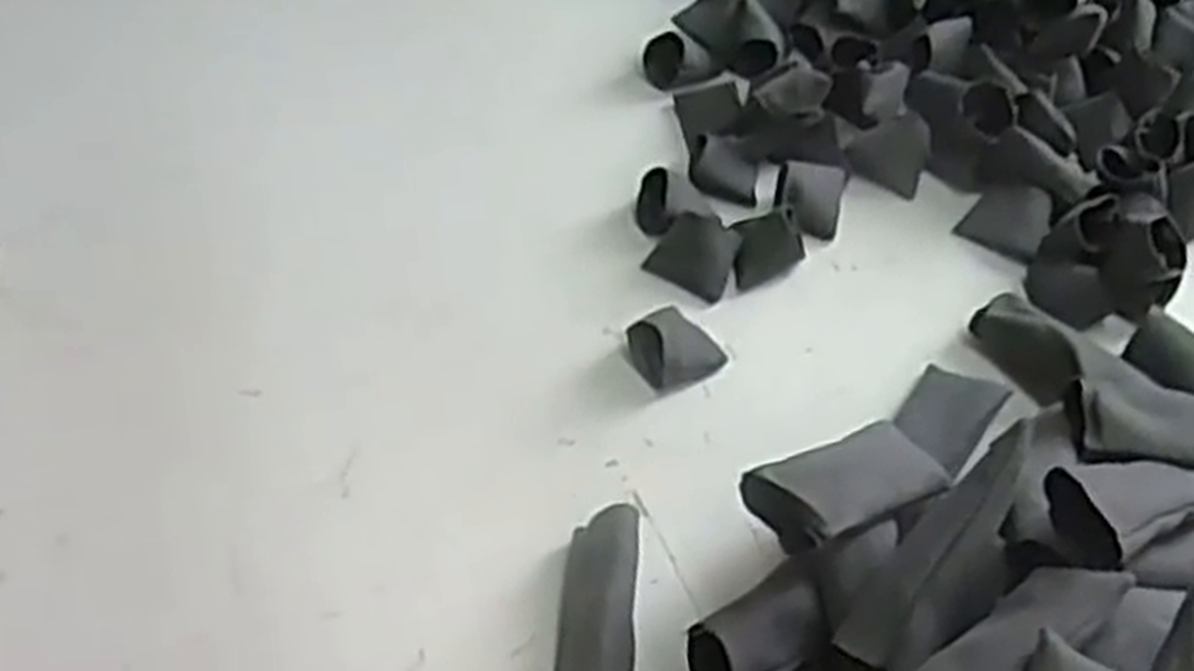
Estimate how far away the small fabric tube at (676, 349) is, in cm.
58.4
